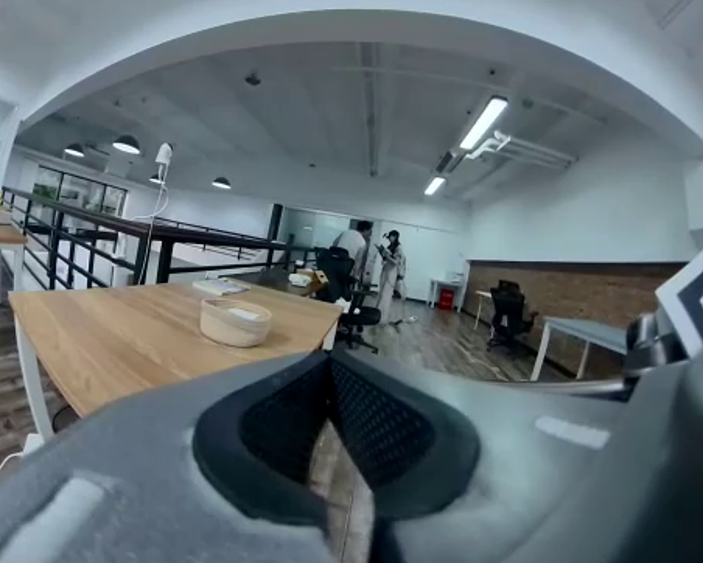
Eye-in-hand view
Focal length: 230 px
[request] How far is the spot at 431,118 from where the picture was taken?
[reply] approximately 123.1 in
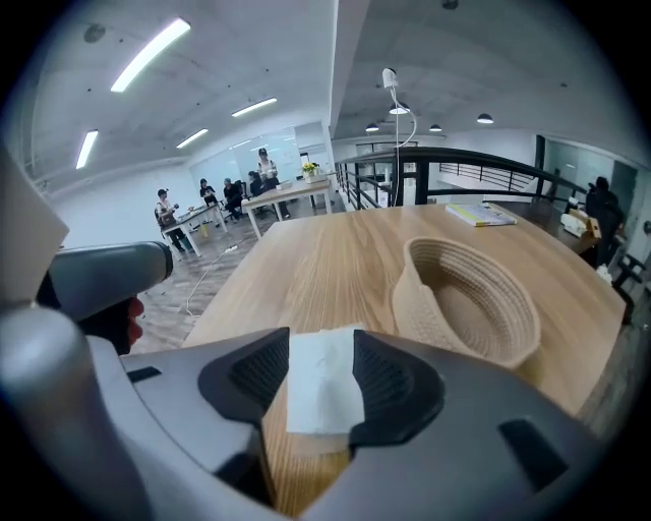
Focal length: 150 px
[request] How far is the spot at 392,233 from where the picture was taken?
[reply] approximately 17.2 in
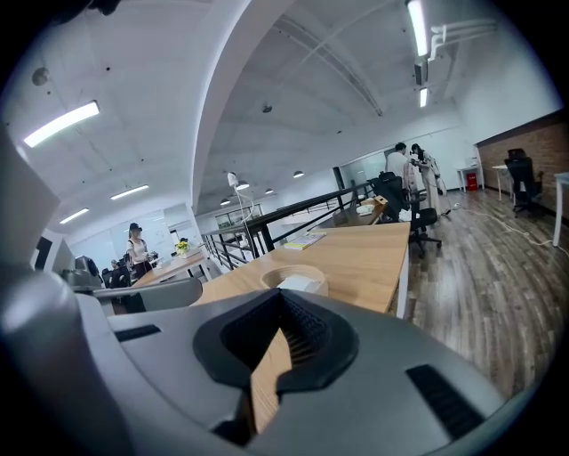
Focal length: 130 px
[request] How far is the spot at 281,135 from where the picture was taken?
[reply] approximately 154.6 in
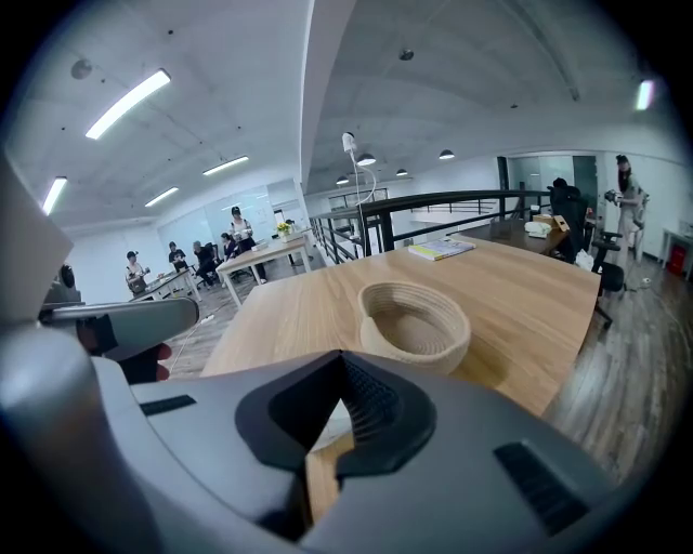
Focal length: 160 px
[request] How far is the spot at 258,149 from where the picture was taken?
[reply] approximately 126.6 in
